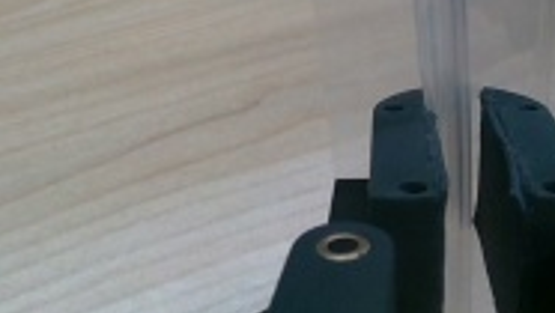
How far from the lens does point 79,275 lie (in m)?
0.19

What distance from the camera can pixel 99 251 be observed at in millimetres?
196

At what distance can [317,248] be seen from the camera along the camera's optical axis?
71mm

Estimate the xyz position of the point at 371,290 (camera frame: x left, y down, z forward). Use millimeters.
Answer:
(-9, 13, 64)

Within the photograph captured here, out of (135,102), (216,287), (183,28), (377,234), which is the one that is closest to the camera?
(377,234)

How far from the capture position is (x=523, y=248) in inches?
2.87

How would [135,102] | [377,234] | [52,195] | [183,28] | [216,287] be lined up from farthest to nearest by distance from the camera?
[183,28]
[135,102]
[52,195]
[216,287]
[377,234]

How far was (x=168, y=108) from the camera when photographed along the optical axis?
0.23 meters

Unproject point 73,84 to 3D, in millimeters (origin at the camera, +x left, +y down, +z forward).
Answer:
(69, -25, 239)

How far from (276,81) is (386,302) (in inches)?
7.20

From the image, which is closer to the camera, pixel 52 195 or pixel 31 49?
pixel 52 195

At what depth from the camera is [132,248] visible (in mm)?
197

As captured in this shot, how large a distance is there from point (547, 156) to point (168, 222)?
14.0 centimetres

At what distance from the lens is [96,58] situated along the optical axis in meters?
0.25

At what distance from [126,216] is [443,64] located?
0.442ft

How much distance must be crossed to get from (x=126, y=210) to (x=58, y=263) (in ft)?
0.08

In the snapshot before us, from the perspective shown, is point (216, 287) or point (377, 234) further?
point (216, 287)

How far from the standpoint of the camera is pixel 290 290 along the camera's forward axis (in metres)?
0.07

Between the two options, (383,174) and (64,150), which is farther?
(64,150)

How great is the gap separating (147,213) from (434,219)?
139 millimetres

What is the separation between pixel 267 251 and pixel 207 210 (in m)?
0.02

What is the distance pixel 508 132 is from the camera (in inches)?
3.41

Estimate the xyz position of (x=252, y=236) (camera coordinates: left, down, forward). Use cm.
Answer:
(0.7, 2.4, 19.8)
